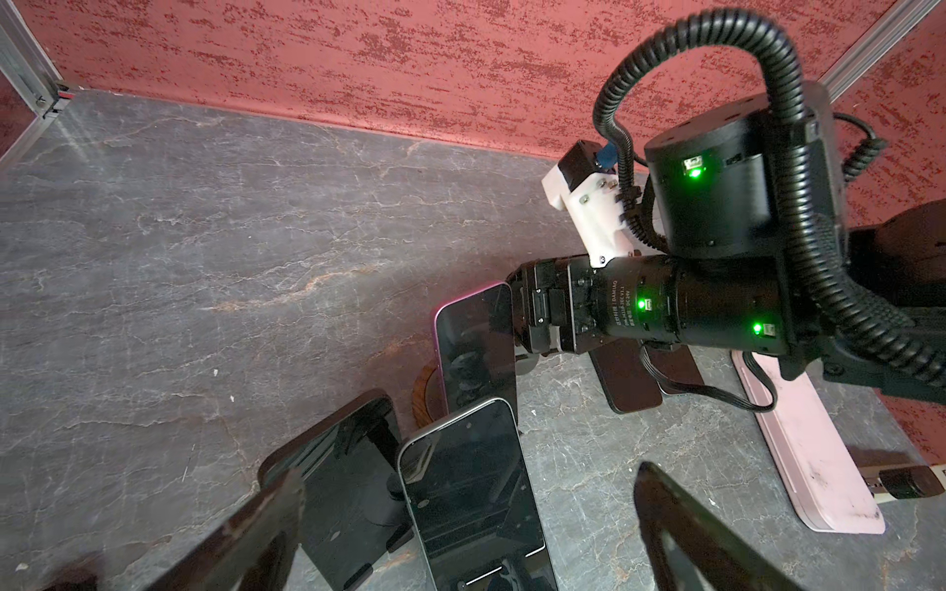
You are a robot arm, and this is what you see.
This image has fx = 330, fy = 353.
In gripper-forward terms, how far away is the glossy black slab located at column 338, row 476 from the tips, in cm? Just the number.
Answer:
6.4
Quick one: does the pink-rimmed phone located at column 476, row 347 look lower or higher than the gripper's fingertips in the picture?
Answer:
Higher.
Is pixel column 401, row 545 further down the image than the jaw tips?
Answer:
Yes.
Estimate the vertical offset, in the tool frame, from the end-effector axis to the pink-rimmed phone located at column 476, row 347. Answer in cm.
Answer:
down 6.2
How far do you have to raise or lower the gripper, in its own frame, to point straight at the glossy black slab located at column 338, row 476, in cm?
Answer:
down 8.2
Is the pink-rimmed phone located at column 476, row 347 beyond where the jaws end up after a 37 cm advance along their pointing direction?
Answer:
No.
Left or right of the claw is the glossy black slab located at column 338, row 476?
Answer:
left
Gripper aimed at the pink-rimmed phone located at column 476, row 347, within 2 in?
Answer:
No.
